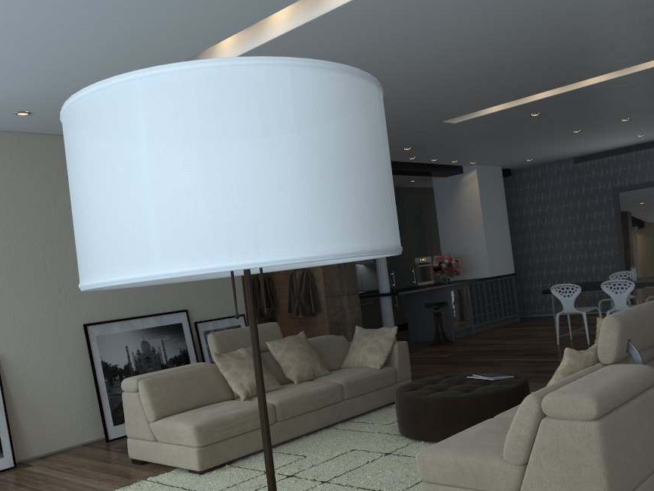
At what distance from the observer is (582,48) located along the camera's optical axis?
5711mm

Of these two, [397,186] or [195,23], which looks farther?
[397,186]

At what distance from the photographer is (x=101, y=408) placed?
6449mm

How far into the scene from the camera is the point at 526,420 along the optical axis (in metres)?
2.97

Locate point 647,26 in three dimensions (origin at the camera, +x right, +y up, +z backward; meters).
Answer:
(2.56, 1.75, -5.31)

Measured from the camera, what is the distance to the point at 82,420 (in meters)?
6.47

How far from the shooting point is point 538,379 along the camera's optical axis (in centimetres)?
681

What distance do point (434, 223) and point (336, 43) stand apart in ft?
33.9

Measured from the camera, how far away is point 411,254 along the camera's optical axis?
14.2 meters

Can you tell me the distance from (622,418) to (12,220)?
543cm

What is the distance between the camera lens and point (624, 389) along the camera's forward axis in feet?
9.74

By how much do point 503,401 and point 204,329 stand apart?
3830mm

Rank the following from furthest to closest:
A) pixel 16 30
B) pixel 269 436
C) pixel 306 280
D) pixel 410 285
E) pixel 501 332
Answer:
1. pixel 410 285
2. pixel 501 332
3. pixel 306 280
4. pixel 16 30
5. pixel 269 436

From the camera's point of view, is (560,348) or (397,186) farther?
(397,186)

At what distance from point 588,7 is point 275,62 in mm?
4271

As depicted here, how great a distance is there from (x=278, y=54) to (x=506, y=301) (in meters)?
8.75

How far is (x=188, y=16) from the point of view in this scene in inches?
163

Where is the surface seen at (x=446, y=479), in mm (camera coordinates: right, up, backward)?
(594, -1163, -3304)

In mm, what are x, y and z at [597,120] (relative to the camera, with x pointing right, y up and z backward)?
(3715, 1719, -9133)

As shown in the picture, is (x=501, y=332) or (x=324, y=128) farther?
(x=501, y=332)

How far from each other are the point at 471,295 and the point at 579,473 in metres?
9.13

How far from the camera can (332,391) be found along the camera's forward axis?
579cm

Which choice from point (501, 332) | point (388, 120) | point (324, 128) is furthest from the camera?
point (501, 332)
